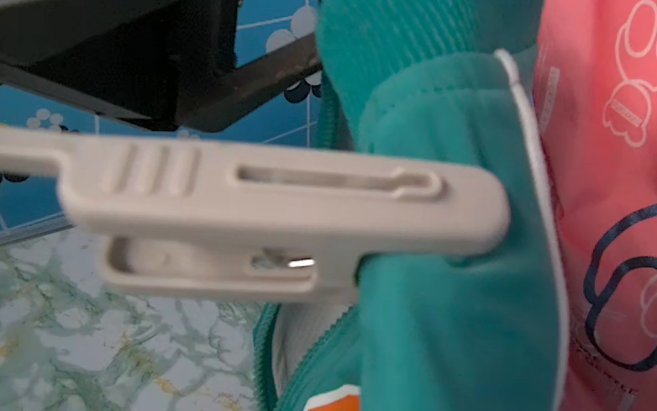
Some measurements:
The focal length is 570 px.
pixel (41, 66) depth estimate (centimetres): 16
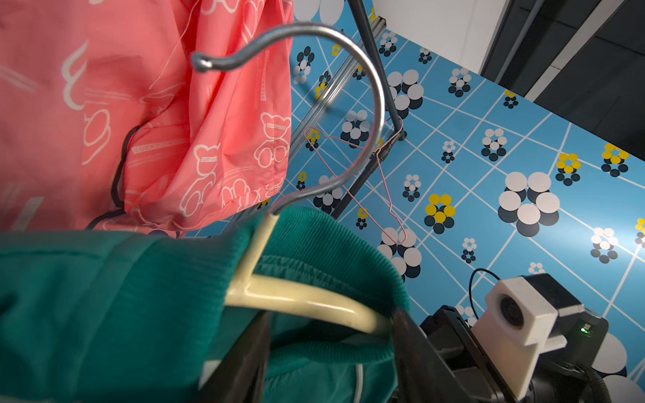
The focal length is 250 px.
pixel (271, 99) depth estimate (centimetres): 24
